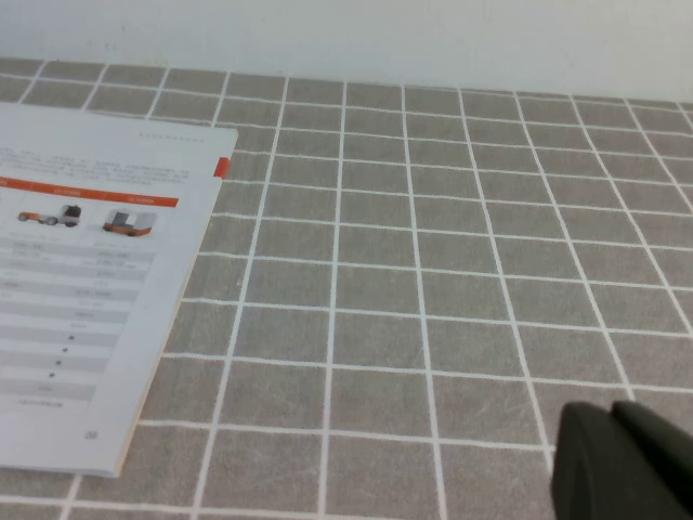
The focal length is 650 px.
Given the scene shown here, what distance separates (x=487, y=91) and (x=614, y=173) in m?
0.140

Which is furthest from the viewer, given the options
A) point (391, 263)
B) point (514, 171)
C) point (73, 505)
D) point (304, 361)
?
point (514, 171)

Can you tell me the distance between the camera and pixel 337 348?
12.82 inches

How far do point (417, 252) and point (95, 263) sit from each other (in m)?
0.181

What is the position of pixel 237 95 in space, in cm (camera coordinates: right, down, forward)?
(-8.5, -14.1, 52.2)

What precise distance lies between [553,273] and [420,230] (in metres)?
0.083

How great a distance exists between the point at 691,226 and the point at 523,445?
23.1 cm

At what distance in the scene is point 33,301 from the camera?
331 millimetres

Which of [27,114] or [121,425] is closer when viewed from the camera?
[121,425]

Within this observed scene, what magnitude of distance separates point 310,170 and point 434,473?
9.41 inches

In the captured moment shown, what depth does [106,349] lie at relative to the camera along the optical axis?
0.312 metres

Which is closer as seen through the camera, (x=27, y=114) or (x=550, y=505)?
(x=550, y=505)

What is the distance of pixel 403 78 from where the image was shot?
55.7 cm

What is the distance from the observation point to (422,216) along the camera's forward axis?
1.373ft

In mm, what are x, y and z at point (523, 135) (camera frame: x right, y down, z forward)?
(138, -107, 510)

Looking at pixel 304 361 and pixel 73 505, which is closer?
pixel 73 505

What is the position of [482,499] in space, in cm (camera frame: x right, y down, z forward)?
(5.6, 9.2, 27.0)

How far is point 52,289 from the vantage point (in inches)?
13.33

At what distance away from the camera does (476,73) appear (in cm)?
55.5

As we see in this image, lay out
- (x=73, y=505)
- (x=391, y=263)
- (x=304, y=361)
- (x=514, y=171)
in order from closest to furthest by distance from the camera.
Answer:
(x=73, y=505)
(x=304, y=361)
(x=391, y=263)
(x=514, y=171)

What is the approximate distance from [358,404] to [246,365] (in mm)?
57

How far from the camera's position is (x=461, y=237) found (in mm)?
404

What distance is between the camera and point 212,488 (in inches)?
10.35
